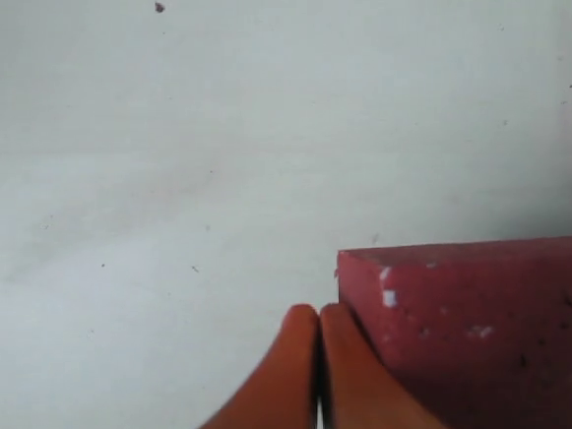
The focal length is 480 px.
Camera distance of the brick at pixel (504,335)?
(a) 23 mm
(b) 11 mm
(c) 46 mm
(d) 93 mm
d
Find the gripper displacement, left-right and up-down in the camera view, that aligns it with the brick at pixel (504,335).
(a) left 35 mm; up 18 mm
(b) right 35 mm; up 18 mm
b
